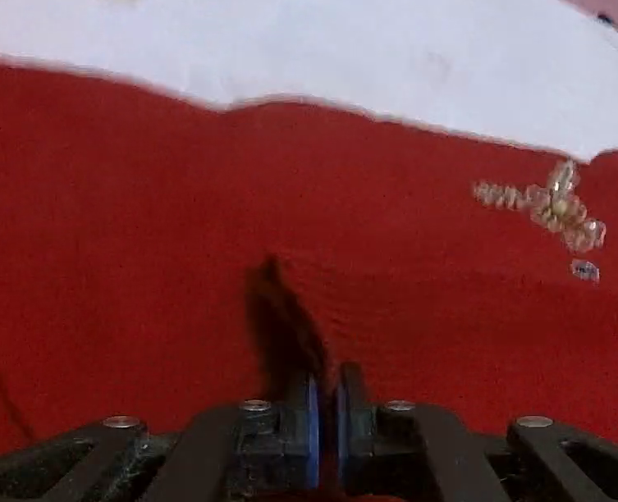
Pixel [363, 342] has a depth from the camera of 6.3 in.
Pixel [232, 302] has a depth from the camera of 6.5 in.
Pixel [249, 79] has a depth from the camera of 9.1 in.
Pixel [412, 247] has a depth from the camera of 7.7 in.
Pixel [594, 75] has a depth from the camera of 13.2 in.
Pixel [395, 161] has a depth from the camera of 8.6 in.
